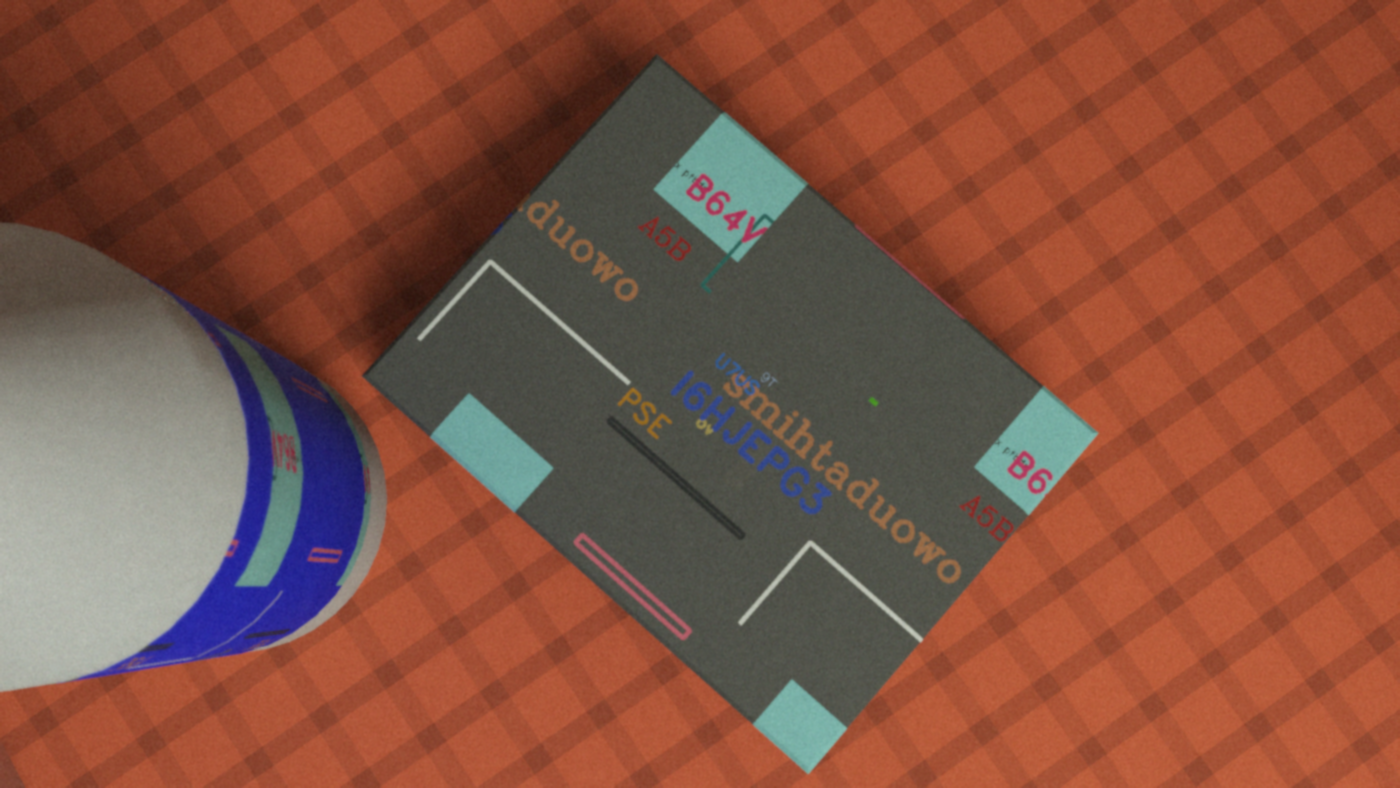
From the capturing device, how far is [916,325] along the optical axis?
25.4 cm

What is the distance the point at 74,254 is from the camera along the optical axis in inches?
6.72

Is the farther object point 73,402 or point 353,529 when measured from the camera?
point 353,529

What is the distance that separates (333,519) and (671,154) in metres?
0.08

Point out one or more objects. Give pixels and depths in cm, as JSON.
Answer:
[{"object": "box", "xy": [731, 410], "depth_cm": 25.2}]

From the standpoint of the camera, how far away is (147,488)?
16.3 centimetres

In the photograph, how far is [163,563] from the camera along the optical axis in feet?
0.55

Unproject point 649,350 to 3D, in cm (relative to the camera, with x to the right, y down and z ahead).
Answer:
(-0.8, -0.7, 25.3)

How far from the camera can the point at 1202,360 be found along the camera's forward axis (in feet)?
0.93

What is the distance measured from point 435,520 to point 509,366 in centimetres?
3.9

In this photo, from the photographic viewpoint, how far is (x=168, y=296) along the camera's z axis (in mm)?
186

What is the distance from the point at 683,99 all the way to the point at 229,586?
0.11m

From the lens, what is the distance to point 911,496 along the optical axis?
0.25 metres

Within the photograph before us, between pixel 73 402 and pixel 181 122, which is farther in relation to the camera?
pixel 181 122

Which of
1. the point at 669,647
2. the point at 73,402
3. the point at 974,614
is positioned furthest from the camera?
the point at 974,614

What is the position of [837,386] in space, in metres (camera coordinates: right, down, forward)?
(0.022, -0.001, 0.253)

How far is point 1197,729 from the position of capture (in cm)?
27.5

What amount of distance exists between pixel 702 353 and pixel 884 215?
0.170 feet
